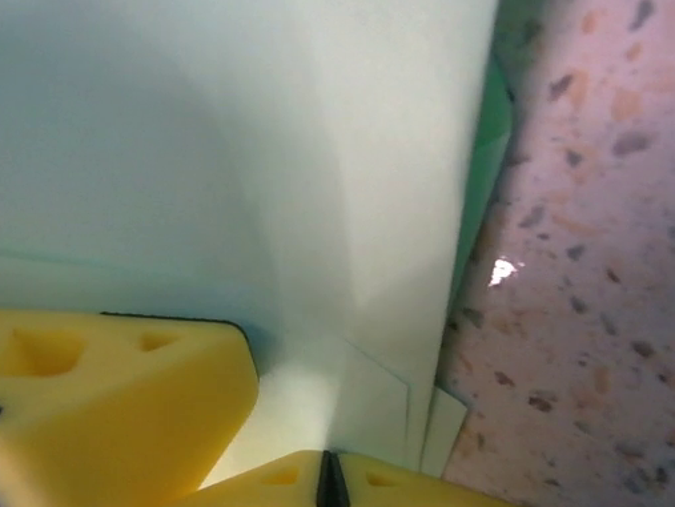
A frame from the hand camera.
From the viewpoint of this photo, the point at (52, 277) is 9 cm away.
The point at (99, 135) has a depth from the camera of 8 cm.
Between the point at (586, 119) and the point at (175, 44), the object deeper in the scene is the point at (175, 44).
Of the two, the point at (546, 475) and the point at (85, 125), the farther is the point at (85, 125).
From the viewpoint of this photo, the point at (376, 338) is 7 cm away.
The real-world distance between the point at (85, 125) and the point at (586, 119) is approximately 7 cm.
